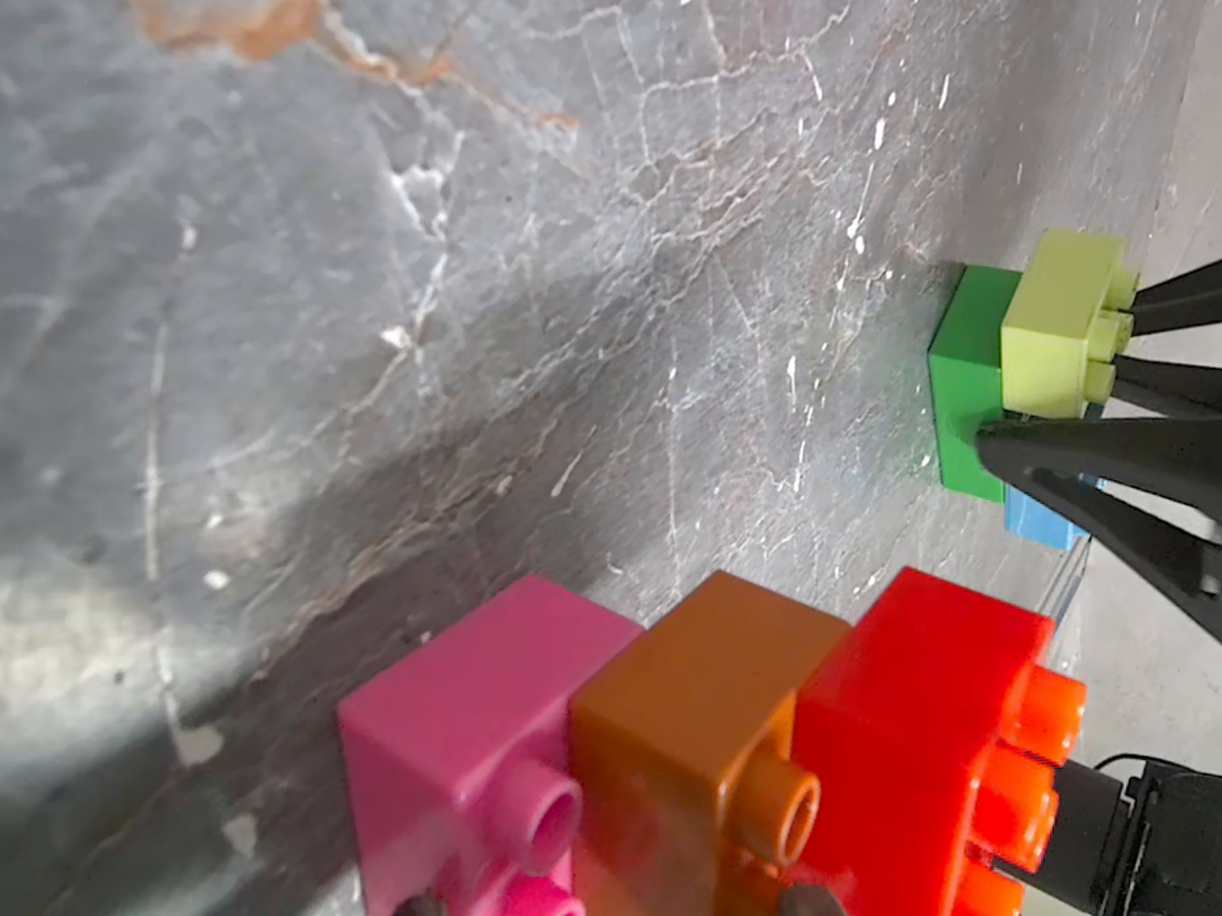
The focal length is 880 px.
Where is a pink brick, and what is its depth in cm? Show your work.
Location: (467, 806)
Edge pixels: (346, 764), (579, 811)
Size in pixels = √((579 - 346)² + (811 - 764)²) = 238 px
Real size ≈ 2.5 cm
Depth = focal length × real size / size in pixels = 880 × 2.5 / 238 = 9.2 cm
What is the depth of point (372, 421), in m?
0.089
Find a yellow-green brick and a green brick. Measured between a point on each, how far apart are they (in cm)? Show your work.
Yellow-green brick: pixel (1062, 341), depth ≈ 21.1 cm
Green brick: pixel (966, 358), depth ≈ 23.1 cm
Offset across the image ≈ 1.5 cm
Depth offset = 23.1 - 21.1 = 2.0 cm
Distance = √(offset across the image² + depth offset²) = √(1.5² + 2.0²) = 2.5 cm
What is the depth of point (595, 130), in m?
0.106
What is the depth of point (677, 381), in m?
0.135
